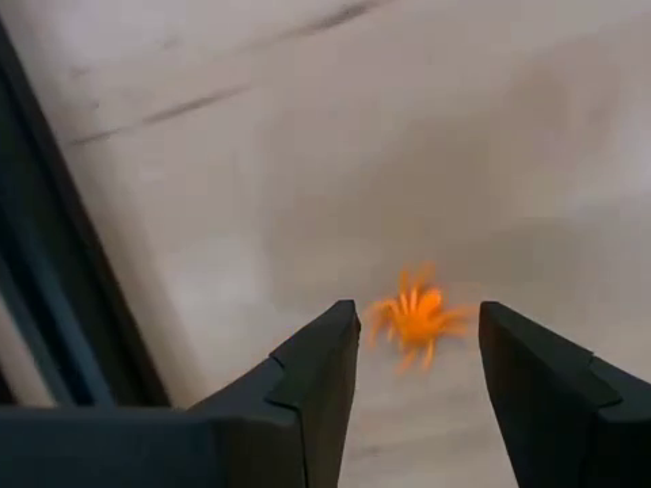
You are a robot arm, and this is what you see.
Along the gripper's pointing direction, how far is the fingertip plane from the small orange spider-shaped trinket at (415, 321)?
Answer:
2.1cm
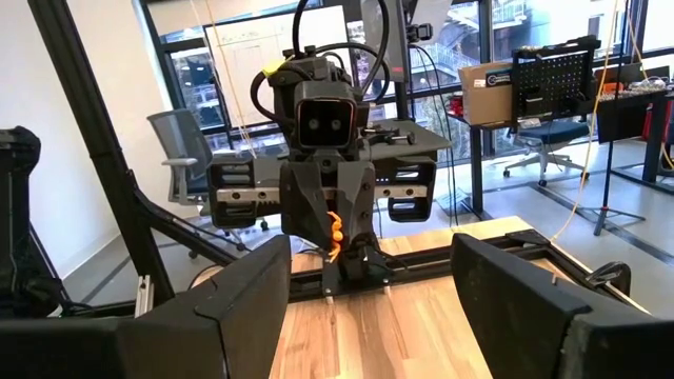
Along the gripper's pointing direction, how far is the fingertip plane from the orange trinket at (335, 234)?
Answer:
10.3cm
